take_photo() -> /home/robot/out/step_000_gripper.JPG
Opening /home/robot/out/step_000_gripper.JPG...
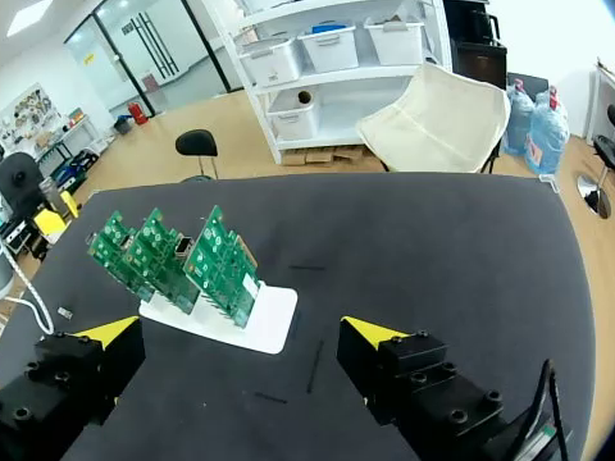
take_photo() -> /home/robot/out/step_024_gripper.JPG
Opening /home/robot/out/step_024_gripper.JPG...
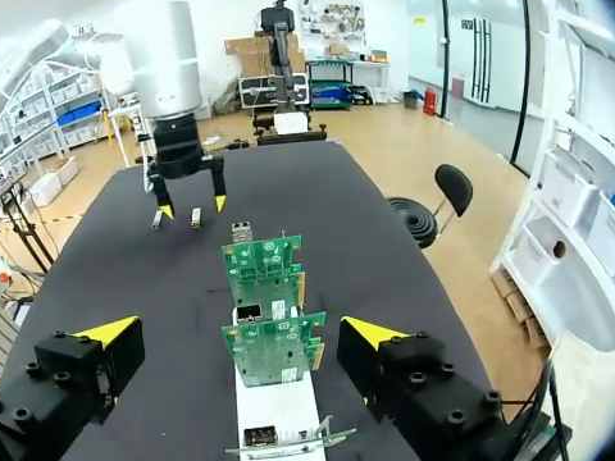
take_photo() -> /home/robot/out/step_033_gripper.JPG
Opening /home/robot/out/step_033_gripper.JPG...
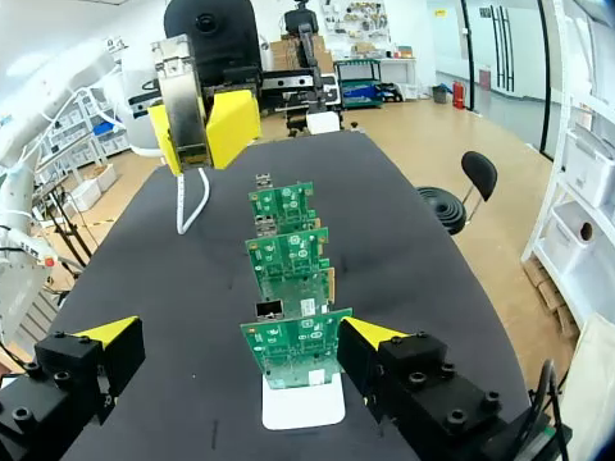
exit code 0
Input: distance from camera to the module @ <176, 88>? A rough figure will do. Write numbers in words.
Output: eight centimetres
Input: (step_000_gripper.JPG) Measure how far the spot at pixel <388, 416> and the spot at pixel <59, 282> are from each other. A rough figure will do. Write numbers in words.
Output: sixty-eight centimetres
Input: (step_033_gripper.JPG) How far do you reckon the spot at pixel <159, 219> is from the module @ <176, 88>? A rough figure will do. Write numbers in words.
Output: fifty-two centimetres
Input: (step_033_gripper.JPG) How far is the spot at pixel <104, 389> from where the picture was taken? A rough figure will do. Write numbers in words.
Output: six centimetres
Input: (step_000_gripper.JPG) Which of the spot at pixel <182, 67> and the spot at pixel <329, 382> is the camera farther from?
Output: the spot at pixel <182, 67>
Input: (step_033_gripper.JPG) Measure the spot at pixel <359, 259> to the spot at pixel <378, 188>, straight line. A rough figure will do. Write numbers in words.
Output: twenty centimetres
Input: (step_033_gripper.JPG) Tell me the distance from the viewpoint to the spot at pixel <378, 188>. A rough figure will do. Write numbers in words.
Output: fifty-three centimetres
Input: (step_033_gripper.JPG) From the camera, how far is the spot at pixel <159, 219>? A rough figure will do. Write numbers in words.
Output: fifty-two centimetres
